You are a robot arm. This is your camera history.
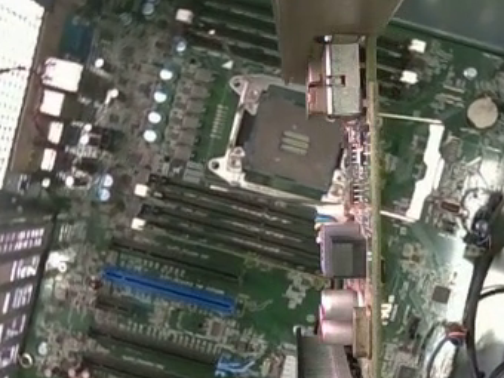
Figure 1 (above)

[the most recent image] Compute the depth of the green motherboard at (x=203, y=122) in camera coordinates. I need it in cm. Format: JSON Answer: {"value_cm": 39.2}
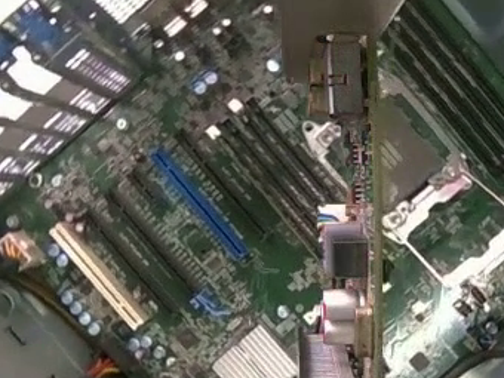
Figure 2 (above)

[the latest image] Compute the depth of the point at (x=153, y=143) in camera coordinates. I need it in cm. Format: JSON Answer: {"value_cm": 39.8}
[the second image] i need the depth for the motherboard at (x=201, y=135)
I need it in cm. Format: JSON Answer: {"value_cm": 39.3}
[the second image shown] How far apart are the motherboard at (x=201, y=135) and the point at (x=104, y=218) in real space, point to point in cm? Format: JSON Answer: {"value_cm": 8.6}
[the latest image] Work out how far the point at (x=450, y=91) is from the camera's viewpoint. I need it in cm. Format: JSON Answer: {"value_cm": 37.5}
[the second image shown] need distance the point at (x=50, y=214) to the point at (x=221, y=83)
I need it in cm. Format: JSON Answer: {"value_cm": 14.5}
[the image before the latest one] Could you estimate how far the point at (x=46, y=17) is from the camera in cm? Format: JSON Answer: {"value_cm": 36.7}
